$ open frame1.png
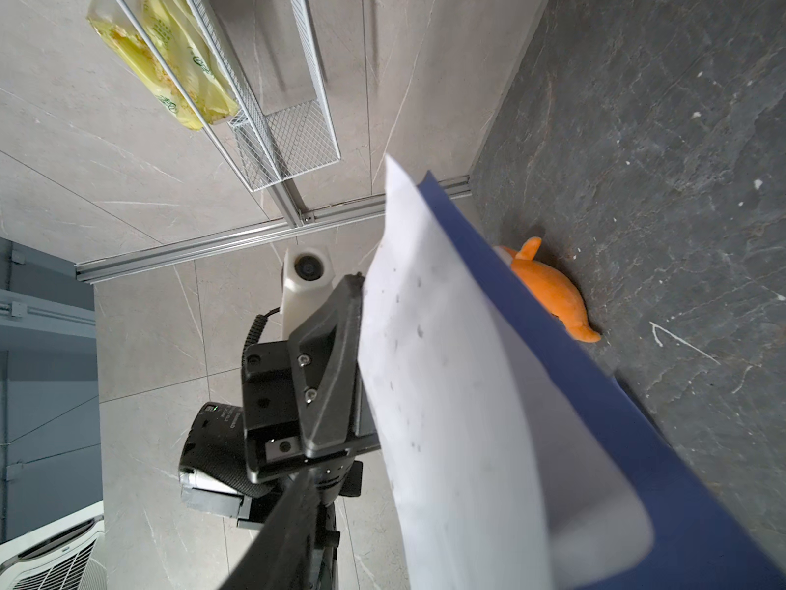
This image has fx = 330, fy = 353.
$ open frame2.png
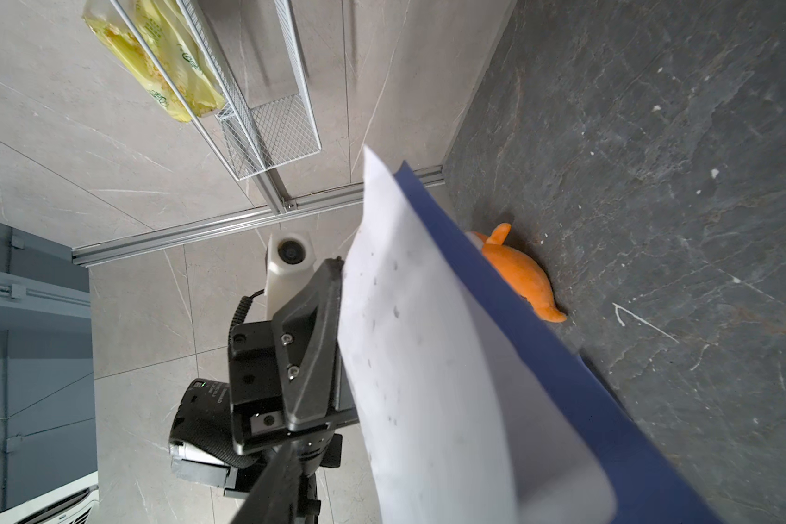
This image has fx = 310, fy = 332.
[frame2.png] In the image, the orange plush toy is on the right.
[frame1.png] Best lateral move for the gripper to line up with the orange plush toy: right.
